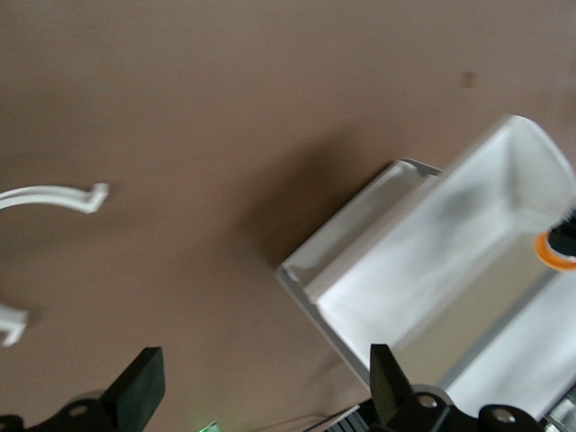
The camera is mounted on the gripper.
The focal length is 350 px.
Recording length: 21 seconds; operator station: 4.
- I want to know how far the spot @ 432,280 is from the camera.
- Around 17.5 inches.
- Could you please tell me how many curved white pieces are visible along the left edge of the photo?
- Two pieces
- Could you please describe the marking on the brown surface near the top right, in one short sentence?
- There is a small, slightly darker, squarish patch.
- Tell me the distance from the camera to the spot at 44,141.
- It's 13.0 inches away.
- From this vantage point, how far off is the spot at 291,318?
- 23.6 inches.
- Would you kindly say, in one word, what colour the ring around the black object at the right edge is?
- Orange
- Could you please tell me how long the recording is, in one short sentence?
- The recording is 21 seconds long.
